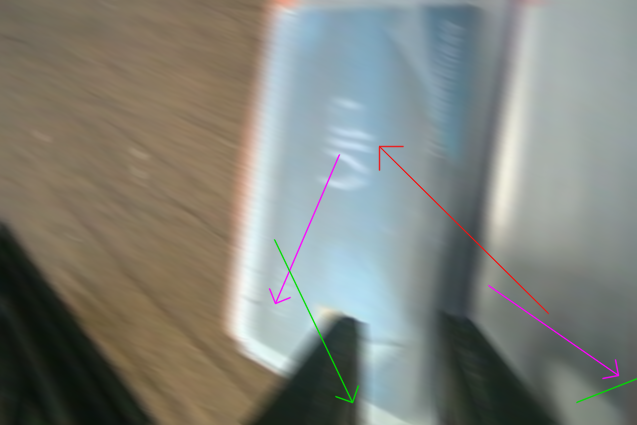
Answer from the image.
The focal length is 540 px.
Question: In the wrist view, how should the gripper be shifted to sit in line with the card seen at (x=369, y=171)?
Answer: Left by 7 mm and up by 18 mm

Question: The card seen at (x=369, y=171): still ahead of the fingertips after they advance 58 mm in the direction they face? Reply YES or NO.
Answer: NO

